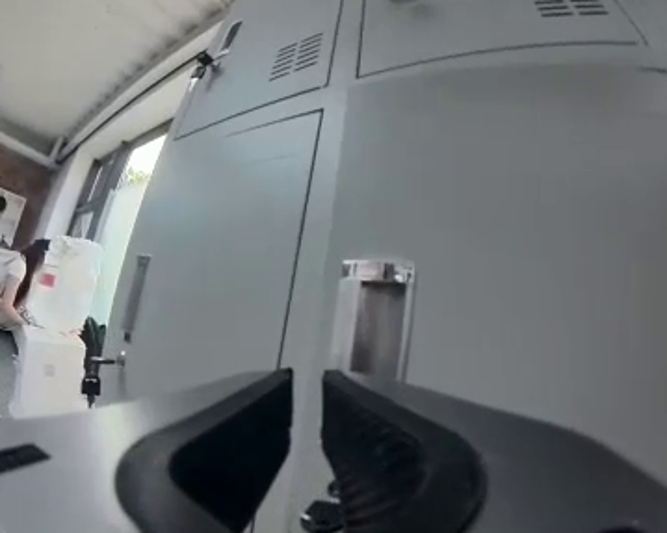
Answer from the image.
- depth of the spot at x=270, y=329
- 8.0 inches
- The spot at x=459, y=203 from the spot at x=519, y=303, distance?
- 2.7 inches
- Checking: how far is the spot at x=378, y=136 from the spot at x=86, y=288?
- 58.1 inches
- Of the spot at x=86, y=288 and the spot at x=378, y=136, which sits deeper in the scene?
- the spot at x=86, y=288
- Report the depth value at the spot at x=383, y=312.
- 6.6 inches
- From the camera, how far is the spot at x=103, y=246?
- 79.8 inches
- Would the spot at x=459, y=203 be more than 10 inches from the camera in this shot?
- no
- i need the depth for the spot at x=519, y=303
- 5.5 inches
